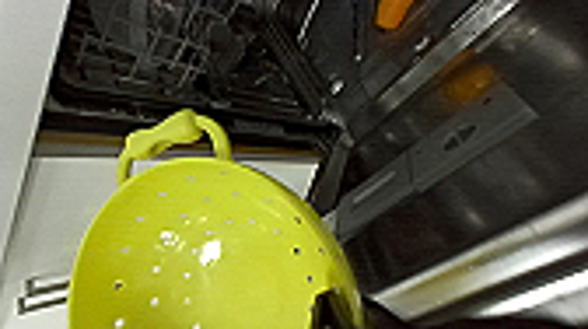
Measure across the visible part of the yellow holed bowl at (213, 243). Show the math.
True size: about 12.5 cm
Edges: (85, 243), (334, 243)
Size in the image = 334 - 85 = 249 px
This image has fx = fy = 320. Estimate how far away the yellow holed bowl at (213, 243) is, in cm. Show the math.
Depth = focal length * true size / size in the image = 320 * 12.5 / 249 = 16.1 cm
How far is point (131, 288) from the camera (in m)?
0.171
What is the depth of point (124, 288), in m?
0.170
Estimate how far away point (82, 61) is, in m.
0.397
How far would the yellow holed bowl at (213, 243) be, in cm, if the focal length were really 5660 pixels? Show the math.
Depth = focal length * true size / size in the image = 5660 * 12.5 / 249 = 284.1 cm
